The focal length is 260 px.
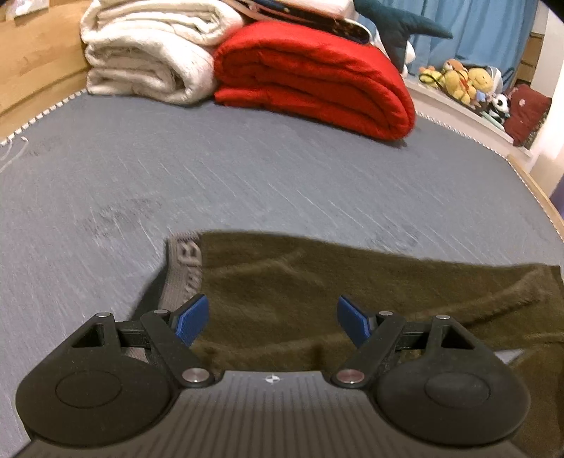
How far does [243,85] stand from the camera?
0.66 m

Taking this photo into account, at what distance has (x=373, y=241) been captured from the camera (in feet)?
1.28

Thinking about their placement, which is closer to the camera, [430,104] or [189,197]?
[189,197]

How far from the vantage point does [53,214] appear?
0.32 meters

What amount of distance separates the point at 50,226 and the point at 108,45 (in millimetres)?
671

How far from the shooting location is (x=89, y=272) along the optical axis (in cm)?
27.4

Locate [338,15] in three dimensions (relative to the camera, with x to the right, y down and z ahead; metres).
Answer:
(0.178, -0.623, 0.527)

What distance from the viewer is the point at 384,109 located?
1.954 feet

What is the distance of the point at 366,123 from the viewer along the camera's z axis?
655mm

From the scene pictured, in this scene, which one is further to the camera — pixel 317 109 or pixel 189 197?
pixel 317 109

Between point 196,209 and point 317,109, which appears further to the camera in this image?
point 317,109

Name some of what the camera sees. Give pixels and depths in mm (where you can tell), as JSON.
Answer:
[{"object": "grey mattress", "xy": [246, 169], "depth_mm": 474}, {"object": "grey lettered waistband", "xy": [183, 267]}]

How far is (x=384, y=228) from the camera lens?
1.375ft

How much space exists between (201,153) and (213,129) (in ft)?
0.41

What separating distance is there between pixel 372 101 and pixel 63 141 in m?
0.82

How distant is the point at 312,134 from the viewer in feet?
2.07

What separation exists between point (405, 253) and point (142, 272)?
38.4 cm

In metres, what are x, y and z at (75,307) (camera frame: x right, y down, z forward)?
(-0.240, 0.086, 0.239)
